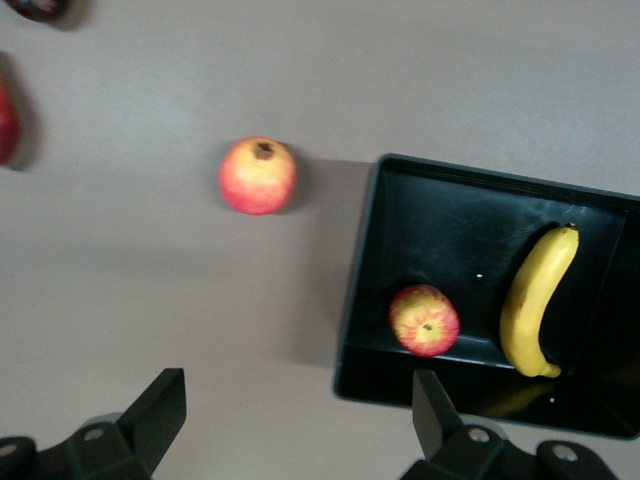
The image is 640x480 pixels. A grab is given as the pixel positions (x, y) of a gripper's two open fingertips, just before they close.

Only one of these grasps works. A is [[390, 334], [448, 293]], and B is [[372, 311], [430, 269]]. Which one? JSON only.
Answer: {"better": "A", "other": "slips"}

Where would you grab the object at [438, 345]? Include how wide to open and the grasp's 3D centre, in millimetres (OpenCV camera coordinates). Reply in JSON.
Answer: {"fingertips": [[387, 335], [457, 297]], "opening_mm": 89, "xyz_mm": [110, 82, 435]}

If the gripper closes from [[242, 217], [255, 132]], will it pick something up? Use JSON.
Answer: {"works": true}

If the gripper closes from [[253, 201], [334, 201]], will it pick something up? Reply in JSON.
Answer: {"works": false, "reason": "finger_hits_object"}

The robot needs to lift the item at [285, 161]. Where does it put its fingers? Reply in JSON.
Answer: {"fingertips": [[241, 133], [275, 217]]}

